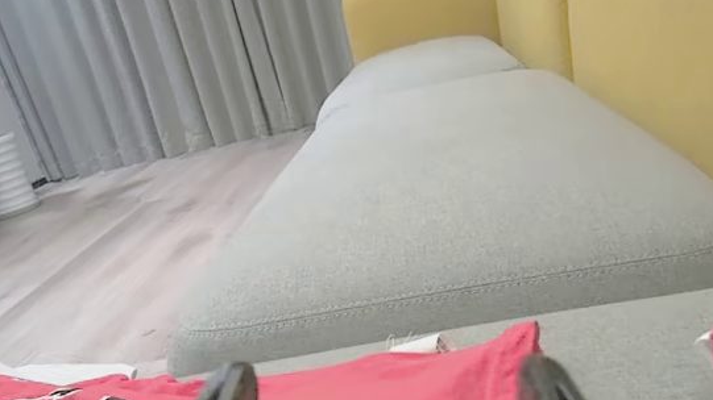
[request] what depth is pixel column 467, row 82 at
[A] 65cm
[B] 31cm
[C] 138cm
[reply] [C] 138cm
[request] How long would a straight line from pixel column 425, row 5 to pixel column 514, row 12 be?
[A] 66cm
[B] 34cm
[reply] [A] 66cm
[request] Which of these is closer to the viewer: pixel column 243, row 123 or pixel column 514, row 12?
[A] pixel column 243, row 123
[B] pixel column 514, row 12
[reply] [B] pixel column 514, row 12
[request] So how much further back is pixel column 273, row 20 than pixel column 194, row 190, then?
[A] 45cm
[B] 81cm
[C] 25cm
[reply] [B] 81cm
